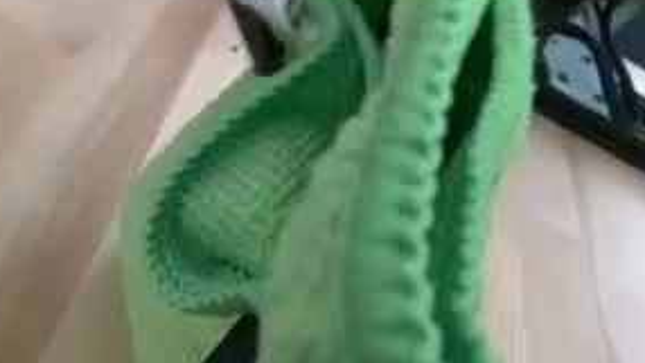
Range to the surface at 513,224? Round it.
About 0.40 meters.
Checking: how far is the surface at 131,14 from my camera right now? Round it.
It's about 0.35 meters away.
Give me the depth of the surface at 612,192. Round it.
Depth: 0.49 meters.
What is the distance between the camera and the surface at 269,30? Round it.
0.15 meters from the camera.
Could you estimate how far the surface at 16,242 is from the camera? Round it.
Depth: 0.23 meters.
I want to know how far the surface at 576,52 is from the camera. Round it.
It's roughly 0.53 meters from the lens.
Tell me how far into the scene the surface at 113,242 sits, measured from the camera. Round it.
0.25 meters, roughly.
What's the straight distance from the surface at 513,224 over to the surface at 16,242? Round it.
Somewhere around 0.26 meters.
